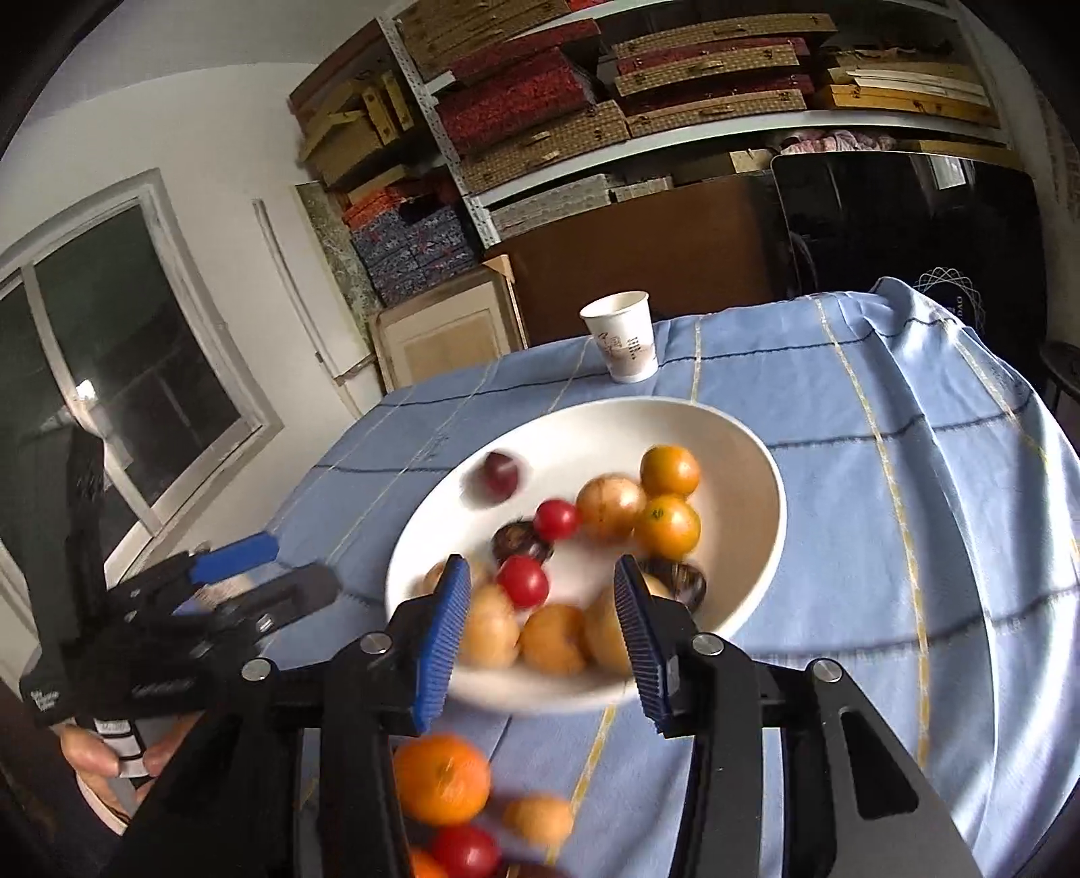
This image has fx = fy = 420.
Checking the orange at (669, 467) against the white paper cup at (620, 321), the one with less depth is the orange.
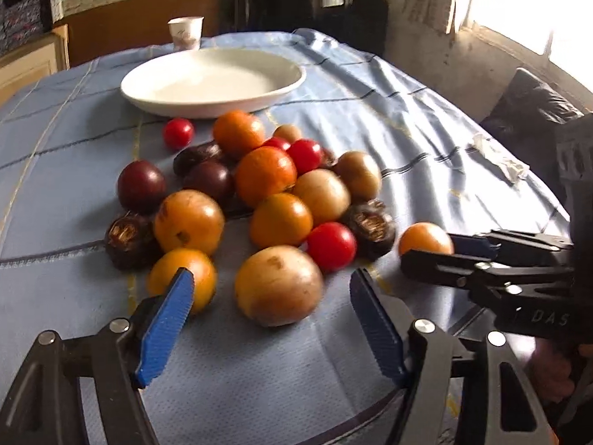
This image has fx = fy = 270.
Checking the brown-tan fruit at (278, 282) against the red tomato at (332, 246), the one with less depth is the brown-tan fruit.
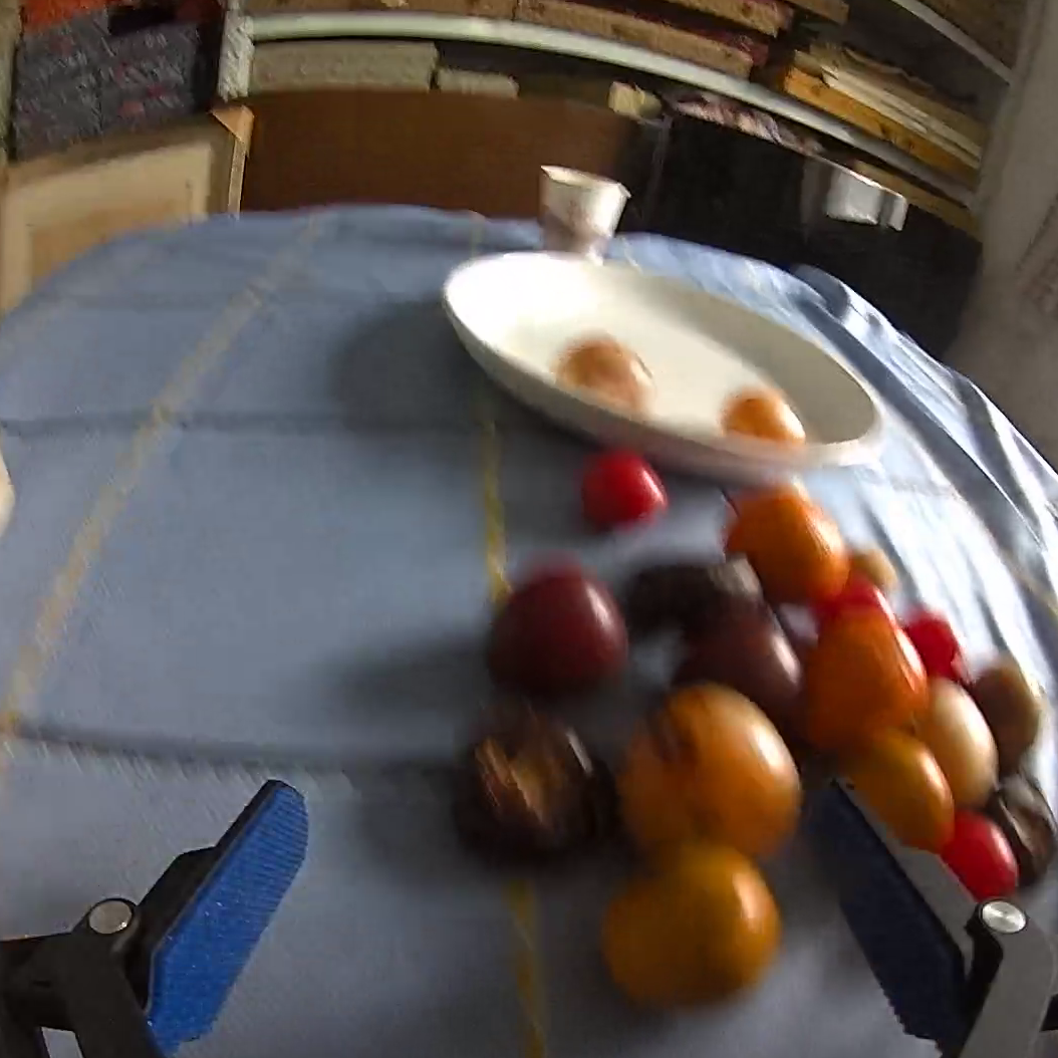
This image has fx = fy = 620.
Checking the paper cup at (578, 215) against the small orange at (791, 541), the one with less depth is the small orange.
